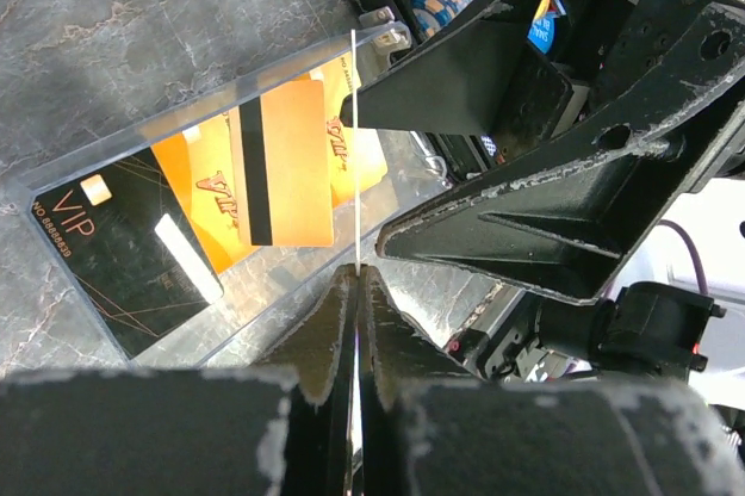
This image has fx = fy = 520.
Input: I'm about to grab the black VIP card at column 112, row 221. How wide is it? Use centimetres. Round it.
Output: 5
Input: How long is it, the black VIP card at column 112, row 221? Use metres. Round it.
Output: 0.08
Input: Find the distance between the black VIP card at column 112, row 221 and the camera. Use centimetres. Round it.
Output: 22
